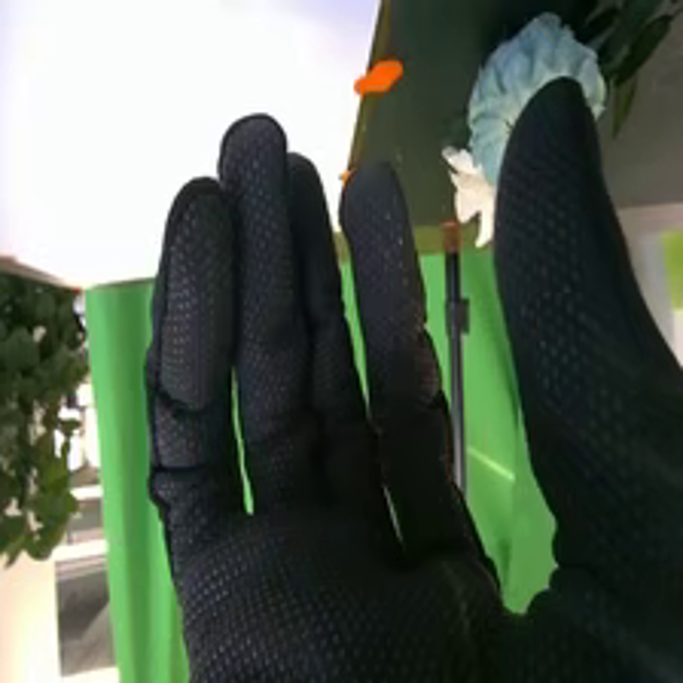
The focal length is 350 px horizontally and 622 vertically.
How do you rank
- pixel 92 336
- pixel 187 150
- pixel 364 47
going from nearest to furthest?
pixel 364 47 < pixel 187 150 < pixel 92 336

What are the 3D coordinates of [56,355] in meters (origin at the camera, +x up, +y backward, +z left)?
(-0.064, -2.404, 2.032)

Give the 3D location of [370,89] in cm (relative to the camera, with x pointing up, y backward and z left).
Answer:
(6.7, -16.4, -1.2)

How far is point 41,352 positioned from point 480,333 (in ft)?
9.328

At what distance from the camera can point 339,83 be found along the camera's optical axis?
0.519ft

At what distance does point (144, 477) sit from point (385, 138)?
1373 millimetres

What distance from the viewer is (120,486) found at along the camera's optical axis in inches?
49.81

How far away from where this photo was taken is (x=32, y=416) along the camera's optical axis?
2.354 meters

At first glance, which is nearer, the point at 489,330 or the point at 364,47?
the point at 364,47

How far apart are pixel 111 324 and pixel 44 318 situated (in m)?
1.677

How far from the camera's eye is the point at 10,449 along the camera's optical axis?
2260mm

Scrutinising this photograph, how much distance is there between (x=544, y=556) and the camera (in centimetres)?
136.6

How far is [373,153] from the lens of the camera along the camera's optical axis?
0.215m

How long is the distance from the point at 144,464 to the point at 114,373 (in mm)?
219

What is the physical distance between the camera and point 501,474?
135.5cm

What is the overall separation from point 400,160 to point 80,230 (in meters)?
0.252

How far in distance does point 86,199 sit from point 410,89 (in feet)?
0.716

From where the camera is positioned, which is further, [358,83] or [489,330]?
[489,330]

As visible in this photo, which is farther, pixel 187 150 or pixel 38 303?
pixel 38 303

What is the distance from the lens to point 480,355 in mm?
1337

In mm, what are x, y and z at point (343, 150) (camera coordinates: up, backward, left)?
(64, -209, 1)

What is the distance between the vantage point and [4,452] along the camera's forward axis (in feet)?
7.342

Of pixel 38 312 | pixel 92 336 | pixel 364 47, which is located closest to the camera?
pixel 364 47
